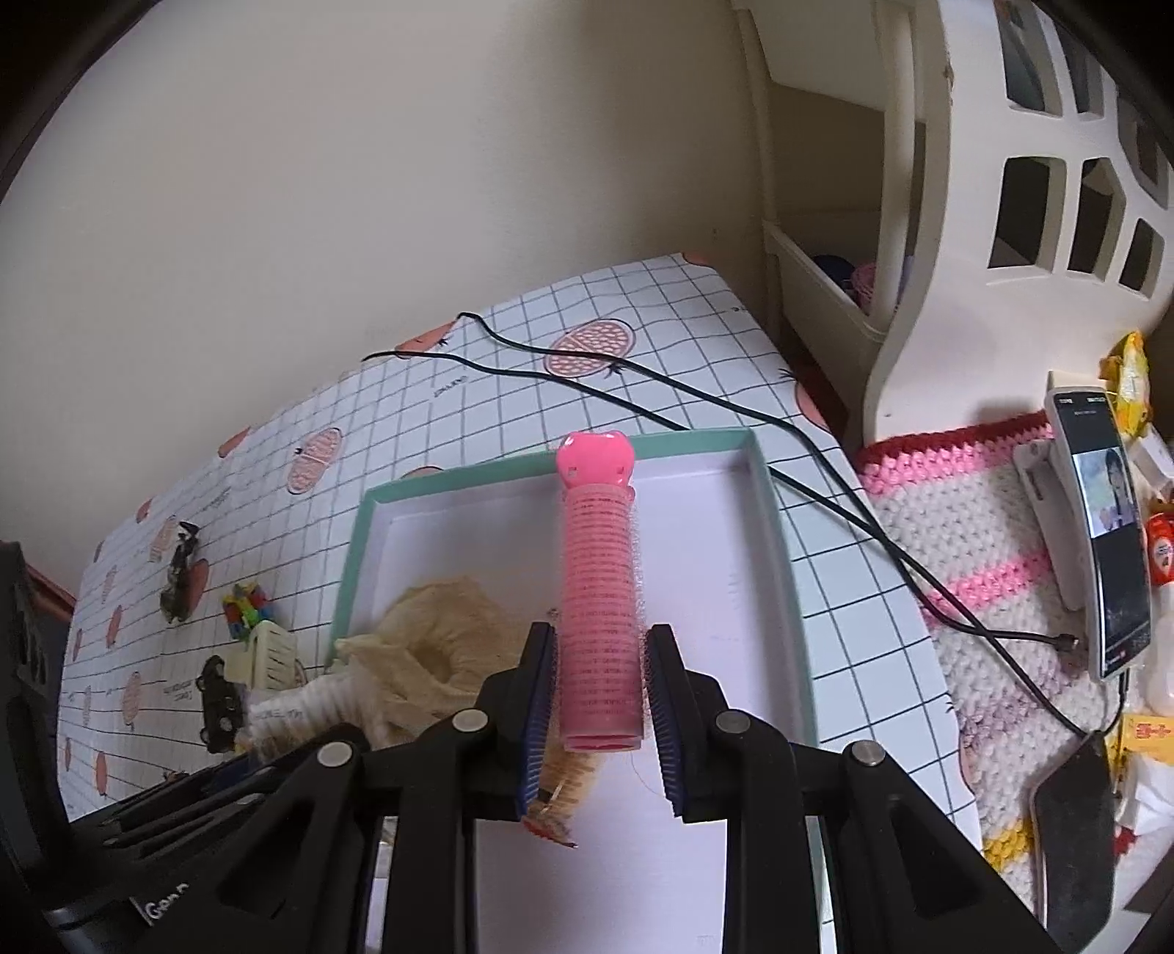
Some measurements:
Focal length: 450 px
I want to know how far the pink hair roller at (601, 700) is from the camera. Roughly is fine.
11 centimeters
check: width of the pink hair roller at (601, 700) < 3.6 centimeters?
yes
